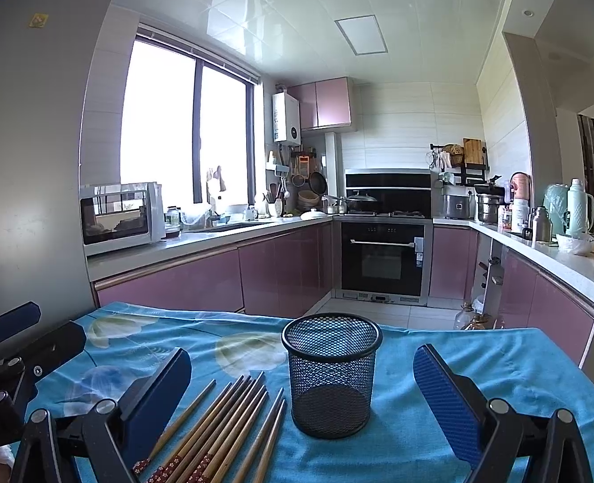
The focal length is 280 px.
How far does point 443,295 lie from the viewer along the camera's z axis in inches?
84.97

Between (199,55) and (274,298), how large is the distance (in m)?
1.94

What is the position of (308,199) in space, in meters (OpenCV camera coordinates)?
(0.122, -0.451, 2.941)

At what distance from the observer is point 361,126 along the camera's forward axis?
280.9 centimetres

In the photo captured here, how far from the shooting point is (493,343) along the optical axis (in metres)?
0.33

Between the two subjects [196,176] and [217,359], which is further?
[196,176]

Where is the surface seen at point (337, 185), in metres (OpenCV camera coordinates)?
(0.444, -0.624, 2.951)

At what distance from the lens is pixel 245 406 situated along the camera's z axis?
9.99 inches

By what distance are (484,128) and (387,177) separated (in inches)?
49.39

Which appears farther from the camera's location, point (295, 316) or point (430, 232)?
point (430, 232)

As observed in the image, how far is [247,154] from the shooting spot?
2.54 metres

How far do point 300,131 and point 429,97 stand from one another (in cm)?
147.6

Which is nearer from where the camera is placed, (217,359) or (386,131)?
(217,359)

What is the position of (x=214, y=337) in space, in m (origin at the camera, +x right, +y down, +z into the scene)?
(-0.136, 0.154, 0.414)

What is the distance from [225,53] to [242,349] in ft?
7.96

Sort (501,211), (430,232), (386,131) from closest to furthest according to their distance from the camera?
1. (501,211)
2. (430,232)
3. (386,131)

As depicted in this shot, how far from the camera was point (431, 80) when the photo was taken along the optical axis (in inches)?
91.10

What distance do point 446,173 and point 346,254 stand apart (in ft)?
4.40

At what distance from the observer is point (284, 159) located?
9.067 ft

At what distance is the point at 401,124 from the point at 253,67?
5.324ft

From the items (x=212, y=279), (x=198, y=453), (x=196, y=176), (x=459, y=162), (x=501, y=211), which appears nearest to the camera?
(x=198, y=453)

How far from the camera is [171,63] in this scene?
1.53 m

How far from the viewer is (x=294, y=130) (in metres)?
2.71
